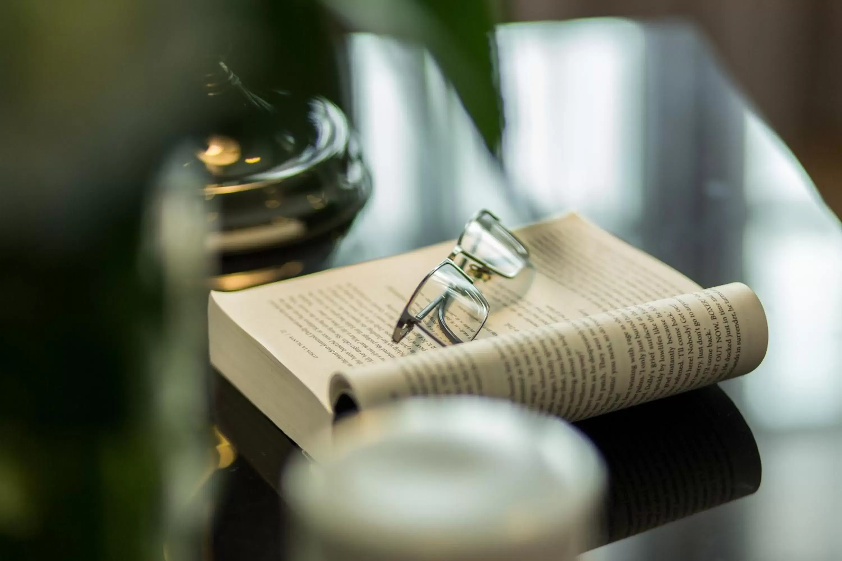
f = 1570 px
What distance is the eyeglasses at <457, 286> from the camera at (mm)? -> 657 millimeters
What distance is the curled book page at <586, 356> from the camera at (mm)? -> 575 millimeters
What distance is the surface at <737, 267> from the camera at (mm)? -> 740 millimeters
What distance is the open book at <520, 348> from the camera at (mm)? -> 567 millimeters
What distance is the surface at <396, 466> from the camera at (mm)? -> 370 millimeters
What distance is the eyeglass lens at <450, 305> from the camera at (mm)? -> 653 millimeters
